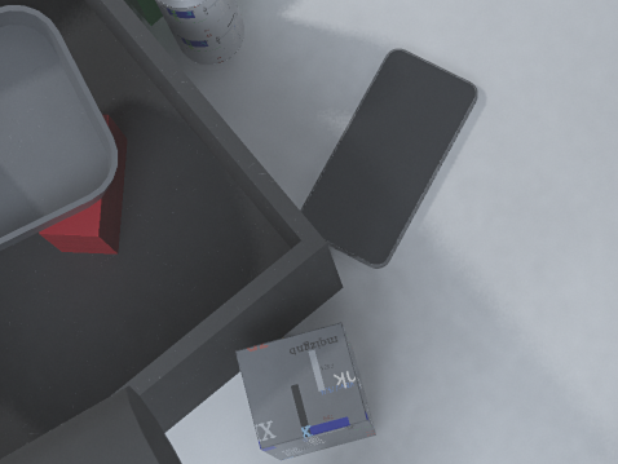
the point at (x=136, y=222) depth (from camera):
114.8 centimetres
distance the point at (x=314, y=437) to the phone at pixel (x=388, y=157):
24.4 centimetres
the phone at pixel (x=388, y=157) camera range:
113.7 centimetres
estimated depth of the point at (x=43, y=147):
107.6 centimetres
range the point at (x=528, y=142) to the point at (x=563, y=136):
2.6 centimetres
